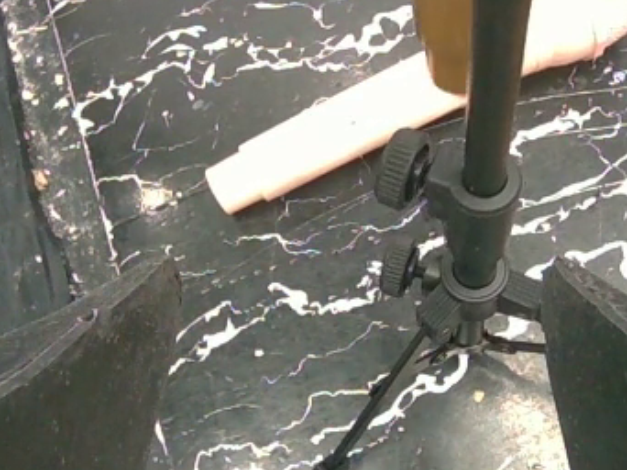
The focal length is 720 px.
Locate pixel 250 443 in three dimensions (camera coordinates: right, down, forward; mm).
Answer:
(-27, 91, 327)

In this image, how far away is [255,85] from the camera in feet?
1.306

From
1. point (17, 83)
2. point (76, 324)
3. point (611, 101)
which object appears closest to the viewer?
point (76, 324)

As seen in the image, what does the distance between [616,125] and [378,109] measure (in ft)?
0.401

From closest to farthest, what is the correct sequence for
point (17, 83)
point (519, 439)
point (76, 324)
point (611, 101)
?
point (76, 324) → point (519, 439) → point (611, 101) → point (17, 83)

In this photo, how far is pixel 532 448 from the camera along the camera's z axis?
30.4 cm

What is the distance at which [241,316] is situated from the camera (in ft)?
1.147

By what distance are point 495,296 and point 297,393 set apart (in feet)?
0.444

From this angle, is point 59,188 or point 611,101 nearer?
point 611,101

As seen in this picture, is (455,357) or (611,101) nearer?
(455,357)

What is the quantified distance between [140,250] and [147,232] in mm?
10

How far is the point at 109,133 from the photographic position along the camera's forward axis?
0.403 metres

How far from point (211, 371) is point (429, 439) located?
10.4 centimetres

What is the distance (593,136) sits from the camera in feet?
1.153

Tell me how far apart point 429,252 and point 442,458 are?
9.1cm

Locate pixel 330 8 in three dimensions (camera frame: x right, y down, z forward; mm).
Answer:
(10, -131, 409)

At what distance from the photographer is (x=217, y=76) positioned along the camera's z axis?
0.405 meters

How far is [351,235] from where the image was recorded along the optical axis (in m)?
0.355

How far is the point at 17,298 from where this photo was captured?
1.240 ft

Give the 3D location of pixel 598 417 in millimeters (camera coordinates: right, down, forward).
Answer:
(45, 29, 112)

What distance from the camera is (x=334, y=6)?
16.11 inches

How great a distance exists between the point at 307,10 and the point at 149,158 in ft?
0.407

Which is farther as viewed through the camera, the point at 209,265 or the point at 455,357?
the point at 209,265
